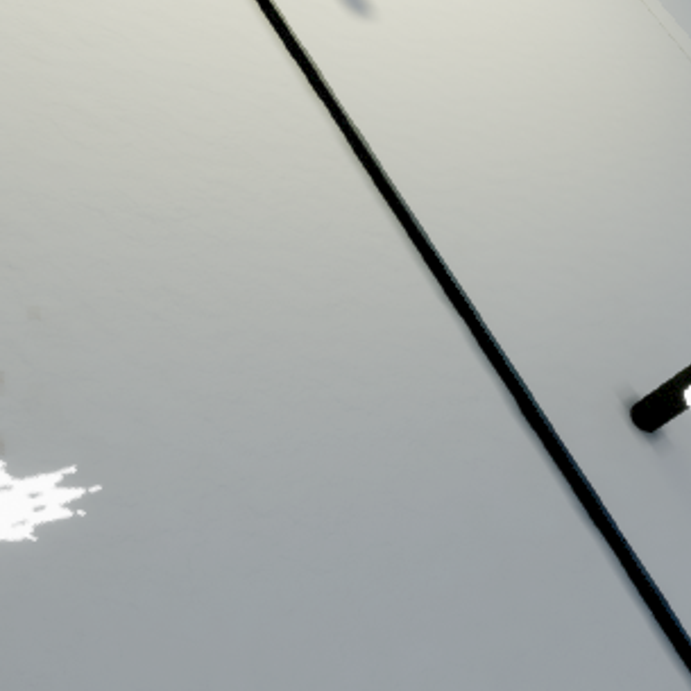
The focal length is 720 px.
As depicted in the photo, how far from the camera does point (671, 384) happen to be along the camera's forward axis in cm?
411

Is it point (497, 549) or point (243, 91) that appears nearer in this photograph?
point (497, 549)

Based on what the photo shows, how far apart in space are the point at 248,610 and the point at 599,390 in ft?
8.32

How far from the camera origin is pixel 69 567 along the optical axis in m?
3.01

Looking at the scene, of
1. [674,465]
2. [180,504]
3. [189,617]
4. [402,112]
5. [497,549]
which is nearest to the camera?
[189,617]

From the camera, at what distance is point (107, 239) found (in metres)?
3.92

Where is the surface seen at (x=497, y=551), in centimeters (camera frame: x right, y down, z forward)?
(82, 110, 371)

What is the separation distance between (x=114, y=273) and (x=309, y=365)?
3.47 ft

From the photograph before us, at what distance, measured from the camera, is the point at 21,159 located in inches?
158

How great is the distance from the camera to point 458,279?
4.49m

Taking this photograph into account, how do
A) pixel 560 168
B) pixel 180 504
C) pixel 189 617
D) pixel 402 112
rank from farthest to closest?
1. pixel 560 168
2. pixel 402 112
3. pixel 180 504
4. pixel 189 617

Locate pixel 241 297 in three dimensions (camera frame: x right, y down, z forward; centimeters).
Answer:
(-53, -24, 402)

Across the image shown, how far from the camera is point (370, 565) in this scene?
342 cm

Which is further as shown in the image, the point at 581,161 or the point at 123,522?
the point at 581,161

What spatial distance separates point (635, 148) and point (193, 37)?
12.3 ft

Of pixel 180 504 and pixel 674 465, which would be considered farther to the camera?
pixel 674 465

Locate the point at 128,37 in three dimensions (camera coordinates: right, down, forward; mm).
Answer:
(-1282, -1869, 4788)

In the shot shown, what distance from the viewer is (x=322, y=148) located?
16.1ft

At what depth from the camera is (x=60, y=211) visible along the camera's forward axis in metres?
3.91

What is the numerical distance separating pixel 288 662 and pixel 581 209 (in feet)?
12.8

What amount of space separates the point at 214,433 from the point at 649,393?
9.29 ft

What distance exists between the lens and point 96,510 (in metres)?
3.16

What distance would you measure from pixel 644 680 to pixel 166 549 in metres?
2.53
